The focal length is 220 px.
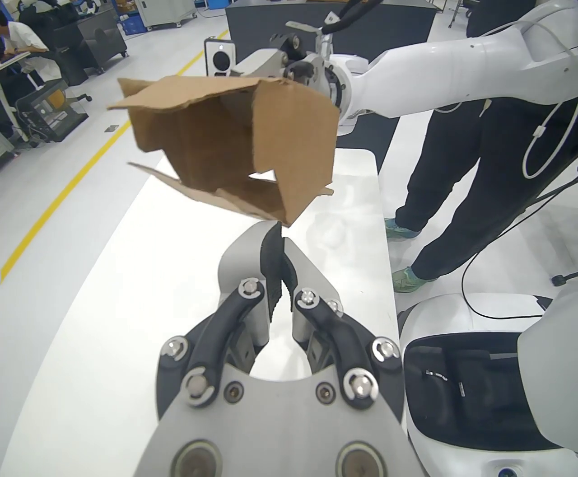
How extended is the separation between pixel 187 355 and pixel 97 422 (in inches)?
16.12

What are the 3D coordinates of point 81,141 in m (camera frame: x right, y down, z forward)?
(-1.933, -0.963, 1.943)

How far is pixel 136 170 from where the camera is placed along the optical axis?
1.63m

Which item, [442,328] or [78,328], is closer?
[78,328]

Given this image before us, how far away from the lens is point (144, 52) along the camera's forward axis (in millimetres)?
3306

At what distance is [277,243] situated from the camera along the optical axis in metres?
0.12

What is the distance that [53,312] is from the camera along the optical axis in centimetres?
106.0

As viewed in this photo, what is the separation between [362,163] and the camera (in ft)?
1.75

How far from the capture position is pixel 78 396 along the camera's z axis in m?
0.31

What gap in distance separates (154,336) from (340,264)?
0.35 meters

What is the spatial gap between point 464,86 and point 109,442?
0.69 metres

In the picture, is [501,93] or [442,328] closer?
[501,93]

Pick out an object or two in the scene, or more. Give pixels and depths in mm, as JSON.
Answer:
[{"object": "table", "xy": [136, 253], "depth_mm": 447}]

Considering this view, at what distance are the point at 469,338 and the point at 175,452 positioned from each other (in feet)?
2.89

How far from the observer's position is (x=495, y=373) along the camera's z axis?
59.8cm

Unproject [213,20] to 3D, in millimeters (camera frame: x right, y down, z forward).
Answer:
(-1386, -4468, 4058)

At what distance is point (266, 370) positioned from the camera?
32.4 cm

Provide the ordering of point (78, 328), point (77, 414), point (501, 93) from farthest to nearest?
point (78, 328) → point (77, 414) → point (501, 93)
